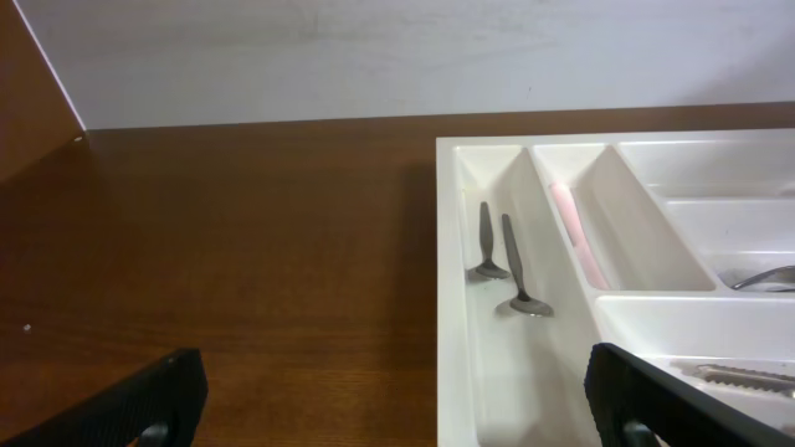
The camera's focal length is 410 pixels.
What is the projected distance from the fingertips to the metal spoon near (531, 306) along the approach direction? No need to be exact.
0.17m more.
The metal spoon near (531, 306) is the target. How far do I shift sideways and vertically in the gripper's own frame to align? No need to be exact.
The gripper should go 0.10m right and 0.11m down.
